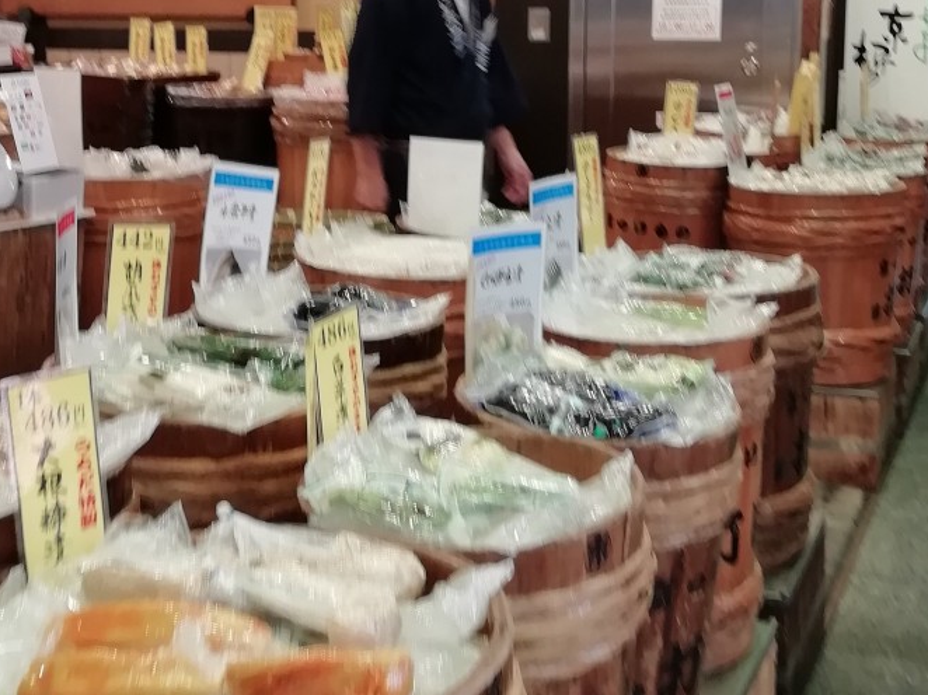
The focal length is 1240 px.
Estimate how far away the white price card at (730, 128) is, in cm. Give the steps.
Opposite edges: (723, 82), (739, 171)
Actual span: about 31.7 cm
Span in the image = sqrt((739 - 723)^2 + (171 - 82)^2) = 90 px
Depth = focal length * actual span / span in the image = 1240 * 31.7 / 90 = 436.8 cm
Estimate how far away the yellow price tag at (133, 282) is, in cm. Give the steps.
Opposite edges: (141, 222), (134, 323)
Actual span: about 20.7 cm
Span in the image = sqrt((141 - 134)^2 + (323 - 222)^2) = 101 px
Depth = focal length * actual span / span in the image = 1240 * 20.7 / 101 = 254.1 cm
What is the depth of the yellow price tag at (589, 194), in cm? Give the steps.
Opposite edges: (584, 133), (596, 253)
Actual span: about 33.4 cm
Span in the image = sqrt((596 - 584)^2 + (253 - 133)^2) = 121 px
Depth = focal length * actual span / span in the image = 1240 * 33.4 / 121 = 342.3 cm
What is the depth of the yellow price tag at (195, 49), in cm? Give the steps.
Opposite edges: (196, 24), (196, 73)
Actual span: about 34.1 cm
Span in the image = 73 - 24 = 49 px
Depth = focal length * actual span / span in the image = 1240 * 34.1 / 49 = 862.9 cm
